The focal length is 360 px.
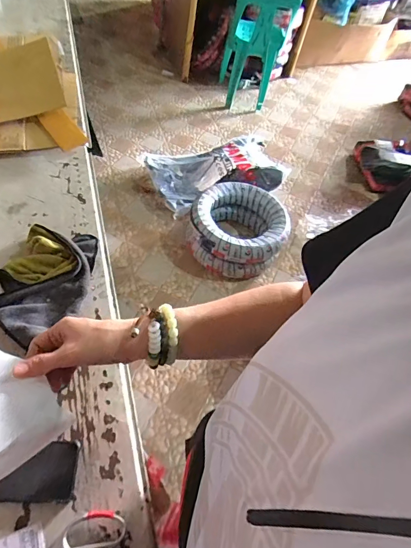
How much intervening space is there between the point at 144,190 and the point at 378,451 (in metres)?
2.032

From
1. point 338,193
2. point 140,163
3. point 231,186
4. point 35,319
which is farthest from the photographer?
point 338,193

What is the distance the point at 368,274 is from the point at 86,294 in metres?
0.562

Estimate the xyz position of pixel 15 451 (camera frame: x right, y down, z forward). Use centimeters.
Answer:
(-17.9, 16.4, 33.1)

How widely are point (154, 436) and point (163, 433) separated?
0.107 feet

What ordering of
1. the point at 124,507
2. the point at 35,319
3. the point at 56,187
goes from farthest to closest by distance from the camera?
the point at 56,187 → the point at 35,319 → the point at 124,507

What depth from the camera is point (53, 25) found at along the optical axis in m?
1.443

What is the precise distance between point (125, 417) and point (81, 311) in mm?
216

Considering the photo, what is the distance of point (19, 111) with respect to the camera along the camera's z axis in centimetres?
95.5

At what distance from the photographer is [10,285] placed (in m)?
0.668

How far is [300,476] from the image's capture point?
19.4cm

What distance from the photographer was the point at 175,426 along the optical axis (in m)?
1.351

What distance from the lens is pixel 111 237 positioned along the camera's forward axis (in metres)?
1.830

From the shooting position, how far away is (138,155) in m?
2.229

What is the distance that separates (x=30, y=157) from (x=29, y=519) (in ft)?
2.649

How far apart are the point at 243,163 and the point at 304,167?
2.193ft

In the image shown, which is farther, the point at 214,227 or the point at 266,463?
the point at 214,227

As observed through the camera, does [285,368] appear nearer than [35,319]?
Yes

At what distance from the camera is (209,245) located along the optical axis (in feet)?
5.434

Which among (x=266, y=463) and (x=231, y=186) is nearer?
(x=266, y=463)

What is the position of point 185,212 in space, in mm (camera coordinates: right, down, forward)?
(-121, -352, 1940)

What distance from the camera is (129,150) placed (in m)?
2.278

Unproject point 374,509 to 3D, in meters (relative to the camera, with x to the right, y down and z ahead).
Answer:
(0.067, 0.095, 0.163)
